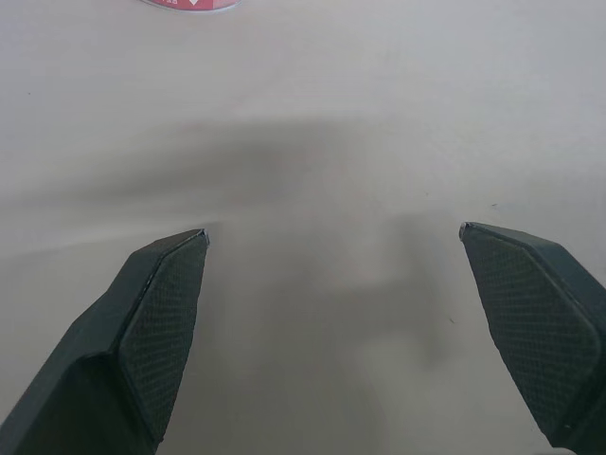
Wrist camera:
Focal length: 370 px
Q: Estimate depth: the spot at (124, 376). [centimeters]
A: 5.7 cm from the camera.
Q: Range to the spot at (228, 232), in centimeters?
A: About 12.0 cm from the camera.
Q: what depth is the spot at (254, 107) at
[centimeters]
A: That's 15.2 cm.
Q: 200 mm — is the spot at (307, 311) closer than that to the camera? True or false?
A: true
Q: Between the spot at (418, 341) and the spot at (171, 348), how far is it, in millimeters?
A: Roughly 74 mm.
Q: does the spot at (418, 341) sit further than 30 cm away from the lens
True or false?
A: false
